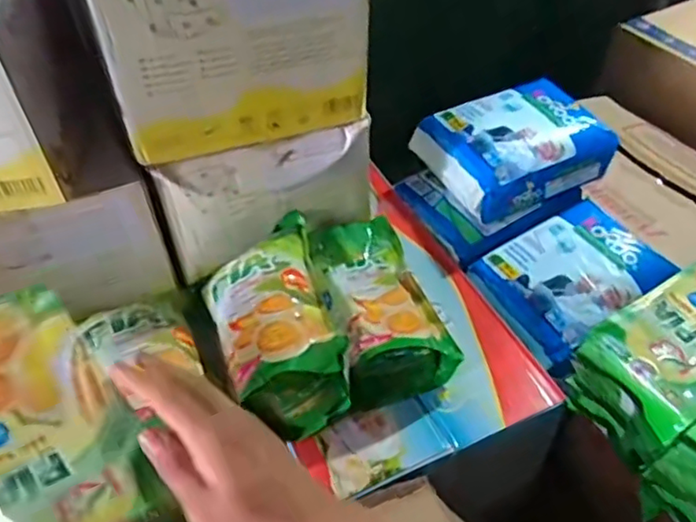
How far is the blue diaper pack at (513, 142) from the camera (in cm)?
82.7
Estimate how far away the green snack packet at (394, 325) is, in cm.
67.9
